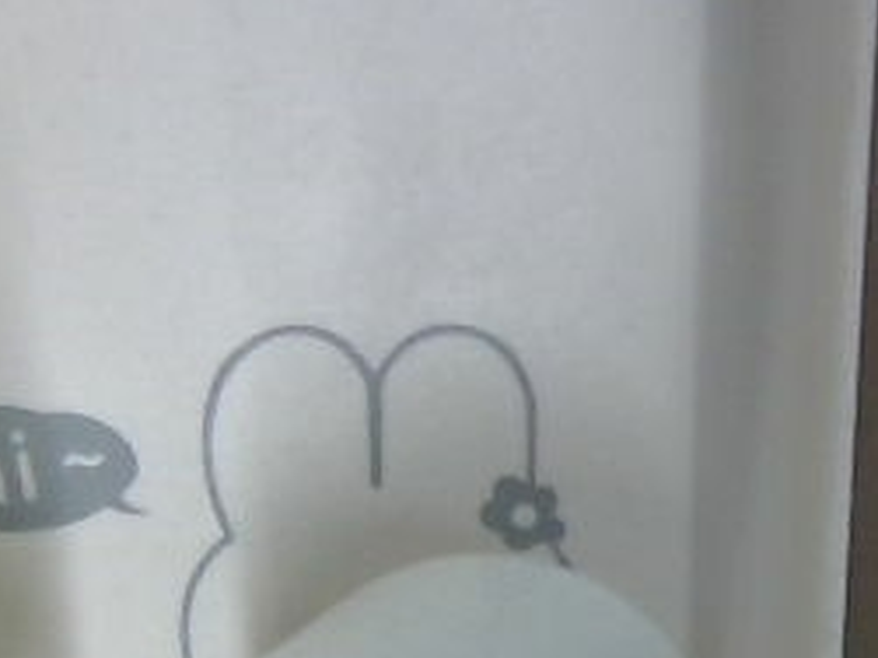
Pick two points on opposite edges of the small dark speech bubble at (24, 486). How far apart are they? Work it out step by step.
Actual size ≈ 1.5 cm
Edge pixels: (24, 411), (24, 530)
Size in the image = 530 - 411 = 119 px
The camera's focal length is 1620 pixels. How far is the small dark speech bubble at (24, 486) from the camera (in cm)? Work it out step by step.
Depth = focal length · actual size / size in the image = 1620 · 1.5 / 119 = 20.4 cm
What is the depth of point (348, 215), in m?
0.198
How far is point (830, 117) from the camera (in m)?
0.195
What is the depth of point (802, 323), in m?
0.201
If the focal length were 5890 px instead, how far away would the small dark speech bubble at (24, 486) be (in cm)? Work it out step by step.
Depth = focal length · actual size / size in the image = 5890 · 1.5 / 119 = 74.2 cm
